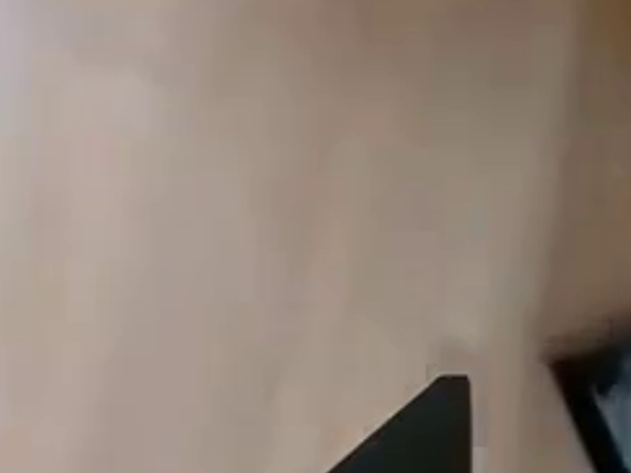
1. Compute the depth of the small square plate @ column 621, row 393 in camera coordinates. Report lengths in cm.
It's about 25.6cm away.
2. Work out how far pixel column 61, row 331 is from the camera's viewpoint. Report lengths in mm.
Roughly 322mm from the viewpoint.
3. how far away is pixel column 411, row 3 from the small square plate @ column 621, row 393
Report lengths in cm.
Close to 14.4cm.
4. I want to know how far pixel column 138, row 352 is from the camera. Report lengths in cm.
Pixel column 138, row 352 sits about 31.3cm away.
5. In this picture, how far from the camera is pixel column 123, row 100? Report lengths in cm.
Pixel column 123, row 100 sits about 31.1cm away.
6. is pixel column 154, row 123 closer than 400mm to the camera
yes
